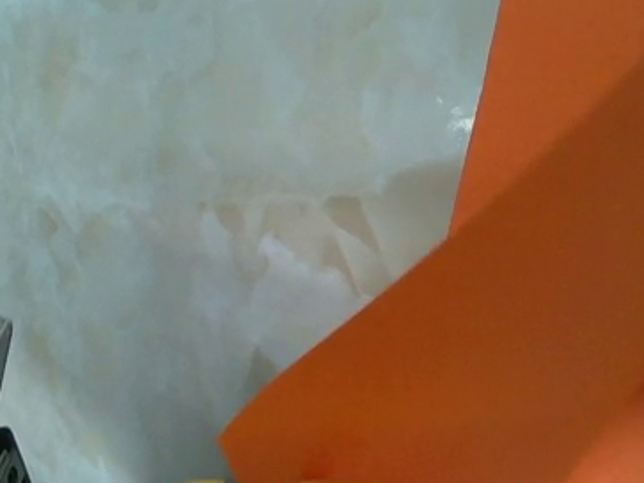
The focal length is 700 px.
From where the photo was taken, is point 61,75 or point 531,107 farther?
point 61,75

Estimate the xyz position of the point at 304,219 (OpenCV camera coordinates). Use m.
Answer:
(-0.004, -0.005, 0.150)

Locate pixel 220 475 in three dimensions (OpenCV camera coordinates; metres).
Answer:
(-0.027, 0.063, 0.184)

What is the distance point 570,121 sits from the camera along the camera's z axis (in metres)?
0.103

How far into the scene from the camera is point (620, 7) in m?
0.097

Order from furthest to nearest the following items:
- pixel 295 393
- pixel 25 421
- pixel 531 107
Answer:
pixel 25 421
pixel 531 107
pixel 295 393

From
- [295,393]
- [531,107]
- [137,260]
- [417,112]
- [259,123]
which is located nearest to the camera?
[295,393]

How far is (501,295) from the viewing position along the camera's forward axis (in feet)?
0.347

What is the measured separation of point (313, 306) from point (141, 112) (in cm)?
7.4

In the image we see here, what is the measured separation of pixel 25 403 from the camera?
10.43 inches

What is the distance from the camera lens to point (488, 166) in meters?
0.115

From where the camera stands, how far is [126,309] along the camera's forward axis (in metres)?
0.204

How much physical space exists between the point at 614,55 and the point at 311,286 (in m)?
0.077

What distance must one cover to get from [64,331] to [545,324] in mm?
178

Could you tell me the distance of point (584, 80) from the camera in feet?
0.332

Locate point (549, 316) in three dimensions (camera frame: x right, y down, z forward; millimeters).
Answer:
(33, 11, 104)

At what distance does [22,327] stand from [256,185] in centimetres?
14.8

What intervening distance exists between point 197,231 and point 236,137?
0.094ft

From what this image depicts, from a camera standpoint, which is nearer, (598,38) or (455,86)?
(598,38)

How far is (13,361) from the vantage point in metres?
0.267

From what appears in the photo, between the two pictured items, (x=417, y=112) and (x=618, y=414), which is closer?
(x=618, y=414)

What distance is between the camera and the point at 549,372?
104 millimetres
